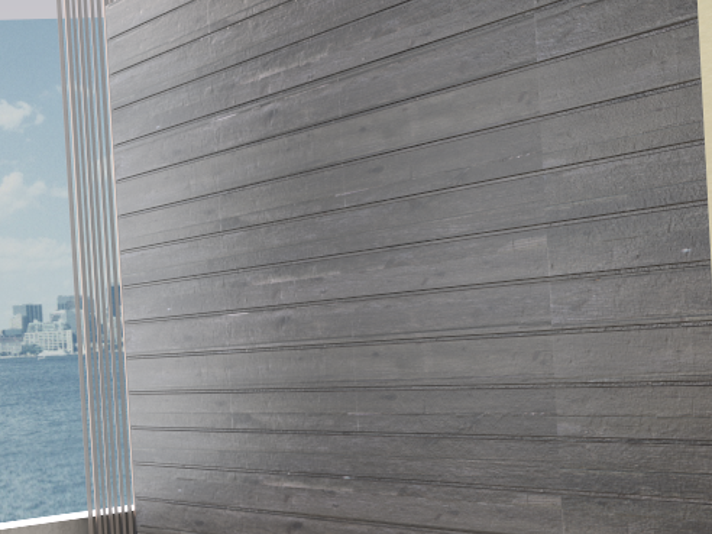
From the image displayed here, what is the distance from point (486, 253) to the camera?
10.5 ft

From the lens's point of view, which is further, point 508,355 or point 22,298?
point 22,298

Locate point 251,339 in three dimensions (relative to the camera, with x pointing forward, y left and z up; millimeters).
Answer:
(3976, 327, -225)

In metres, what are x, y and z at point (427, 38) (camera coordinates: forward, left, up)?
(3.37, -0.18, 0.58)

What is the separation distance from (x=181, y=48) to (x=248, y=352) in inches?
41.1

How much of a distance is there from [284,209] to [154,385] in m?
0.95

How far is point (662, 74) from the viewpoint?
2827 mm

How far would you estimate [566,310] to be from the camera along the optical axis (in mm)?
3021

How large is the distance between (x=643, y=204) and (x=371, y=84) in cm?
97

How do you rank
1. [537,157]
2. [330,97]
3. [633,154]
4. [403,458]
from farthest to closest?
[330,97] > [403,458] > [537,157] > [633,154]

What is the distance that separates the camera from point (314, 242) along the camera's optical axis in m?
3.73

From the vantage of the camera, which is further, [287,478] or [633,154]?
[287,478]

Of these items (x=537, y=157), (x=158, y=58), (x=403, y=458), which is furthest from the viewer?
(x=158, y=58)

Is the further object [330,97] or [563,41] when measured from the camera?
[330,97]

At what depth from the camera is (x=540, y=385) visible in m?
3.09

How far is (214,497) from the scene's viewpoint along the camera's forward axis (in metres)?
4.14

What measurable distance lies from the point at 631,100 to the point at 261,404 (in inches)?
62.6

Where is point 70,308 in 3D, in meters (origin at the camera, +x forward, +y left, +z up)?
(33.06, 7.43, -1.08)

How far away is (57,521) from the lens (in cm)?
490

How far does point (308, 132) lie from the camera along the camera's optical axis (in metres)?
3.75

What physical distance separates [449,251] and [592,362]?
0.53 m

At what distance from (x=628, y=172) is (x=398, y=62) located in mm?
820

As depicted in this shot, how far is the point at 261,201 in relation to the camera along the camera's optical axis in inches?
155
